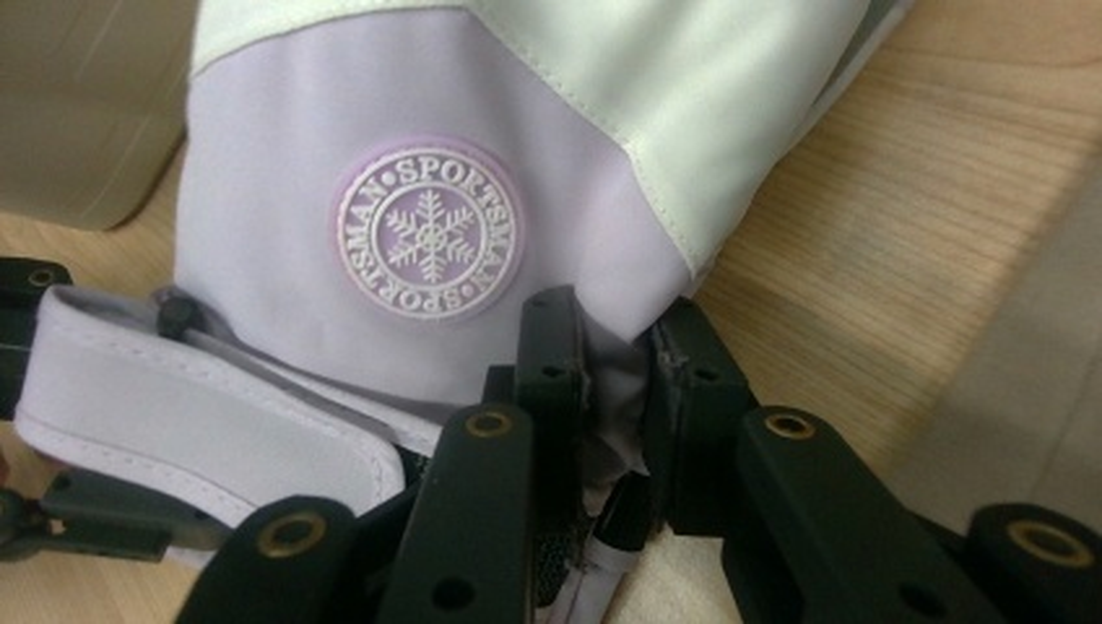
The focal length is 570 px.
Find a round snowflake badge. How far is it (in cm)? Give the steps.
Pixel: (430, 235)
Opposite edges: (339, 232), (518, 232)
Apparent size = 518 - 339 = 179 px
Actual size ≈ 2.8 cm
Depth = focal length × actual size / apparent size = 570 × 2.8 / 179 = 8.9 cm
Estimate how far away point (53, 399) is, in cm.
10.9
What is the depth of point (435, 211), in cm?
8.8
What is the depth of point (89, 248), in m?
0.235
